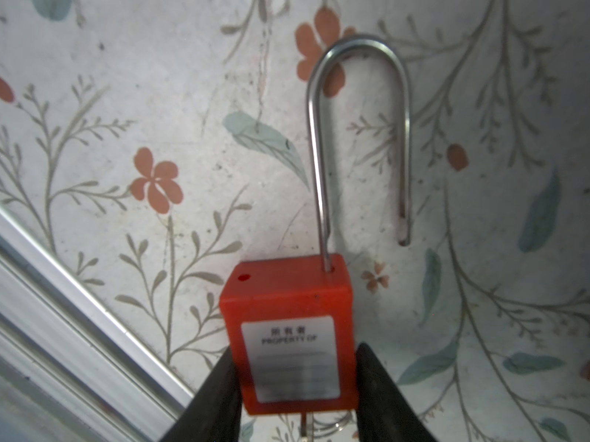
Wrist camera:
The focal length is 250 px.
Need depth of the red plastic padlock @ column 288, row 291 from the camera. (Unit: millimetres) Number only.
71

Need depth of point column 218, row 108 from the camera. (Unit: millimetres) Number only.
74

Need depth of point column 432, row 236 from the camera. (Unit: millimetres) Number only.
83

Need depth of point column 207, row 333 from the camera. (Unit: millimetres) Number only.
103

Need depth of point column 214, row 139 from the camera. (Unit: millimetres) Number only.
77

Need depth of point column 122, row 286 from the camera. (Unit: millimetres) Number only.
97

